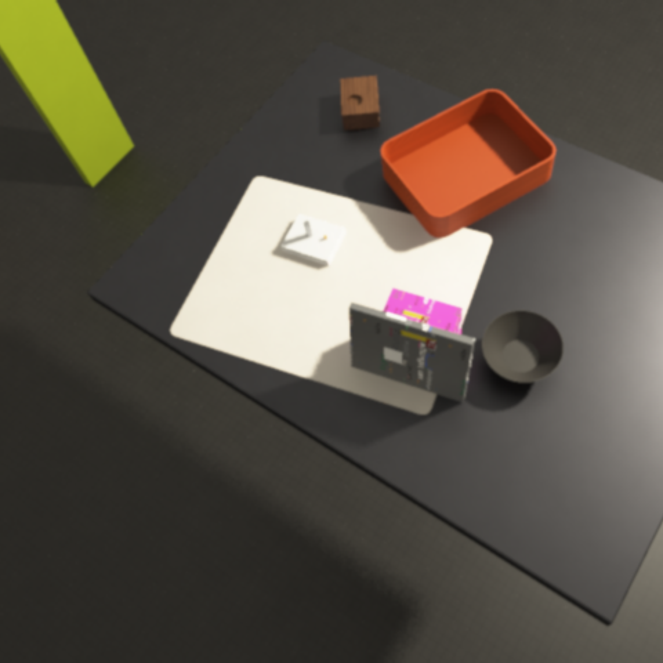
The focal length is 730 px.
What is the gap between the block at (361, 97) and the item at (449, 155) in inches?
3 in
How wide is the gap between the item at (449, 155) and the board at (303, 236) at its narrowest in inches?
4 in
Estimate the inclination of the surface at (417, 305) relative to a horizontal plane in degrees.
0°
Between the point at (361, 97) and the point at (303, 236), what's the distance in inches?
11 in
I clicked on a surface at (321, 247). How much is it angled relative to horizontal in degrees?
0°
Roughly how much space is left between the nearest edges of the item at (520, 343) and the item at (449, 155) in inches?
7 in
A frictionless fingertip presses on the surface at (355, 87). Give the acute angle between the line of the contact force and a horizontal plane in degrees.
89°
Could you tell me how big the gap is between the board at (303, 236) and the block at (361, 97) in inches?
7 in
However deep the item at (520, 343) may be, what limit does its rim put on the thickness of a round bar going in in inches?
4 in
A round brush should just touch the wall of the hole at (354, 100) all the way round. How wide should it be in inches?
1 in
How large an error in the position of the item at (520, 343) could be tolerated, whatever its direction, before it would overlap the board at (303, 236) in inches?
10 in
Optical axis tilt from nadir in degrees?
29°
